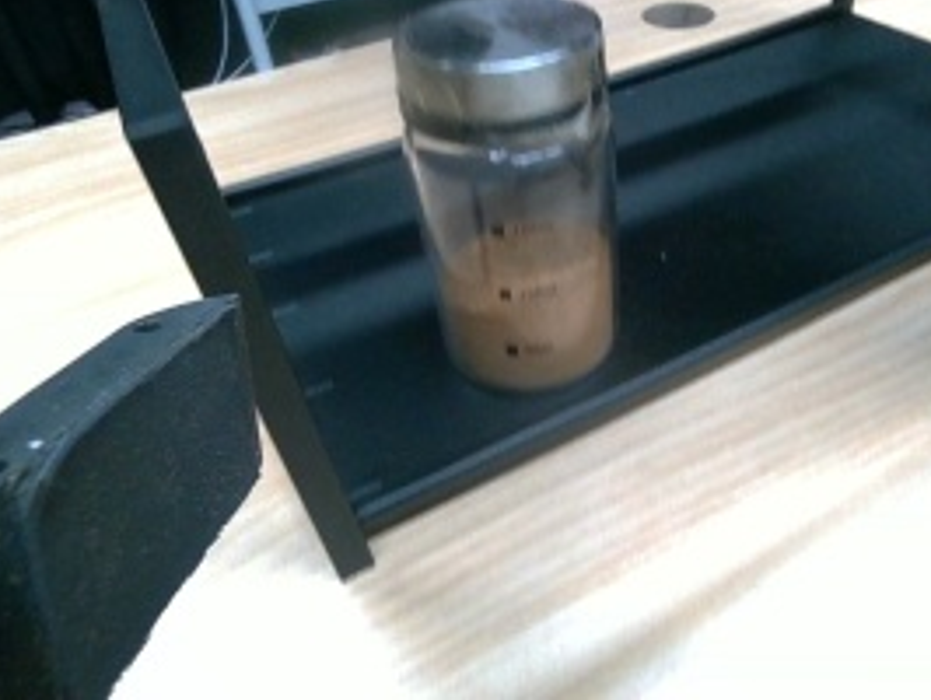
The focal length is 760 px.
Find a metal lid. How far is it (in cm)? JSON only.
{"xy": [502, 61], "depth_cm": 18.6}
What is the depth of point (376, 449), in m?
0.231
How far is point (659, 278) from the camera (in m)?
0.284
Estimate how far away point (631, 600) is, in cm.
20.4
